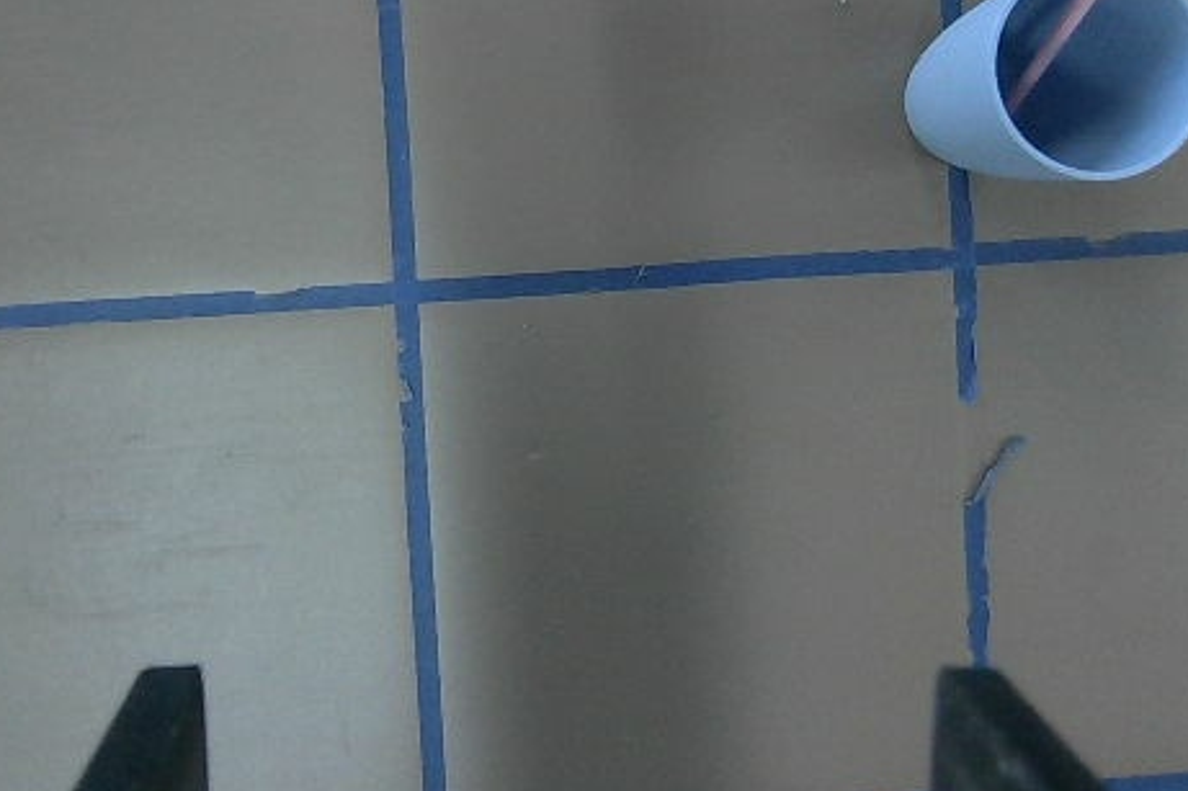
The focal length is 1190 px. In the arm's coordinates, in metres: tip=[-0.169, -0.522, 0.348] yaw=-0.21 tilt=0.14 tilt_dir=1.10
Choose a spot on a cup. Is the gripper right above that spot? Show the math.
Cup: pixel (1122, 96)
Spot straight below the gripper: (477, 416)
Offset right in the image: about 0.246 m
Offset up in the image: about 0.122 m
Image right, in the arm's axes = (cos(yaw), sin(yaw)) = (cos(-0.21), sin(-0.21)) = (0.978, -0.208)
Image up, in the arm's axes = (-sin(yaw), cos(yaw)) = (0.208, 0.978)
Move = offset right * image right + offset up * image up = 0.246 * (0.978, -0.208) + 0.122 * (0.208, 0.978) = (0.266, 0.068) m
Goal = tip + move = (-0.169, -0.522) + (0.266, 0.068) = (0.097, -0.454) m
Length of the move = sqrt(0.266^2 + 0.068^2) = 0.275 m
Lined up (within 0.02 m)? 0.275 >= 0.02, so no
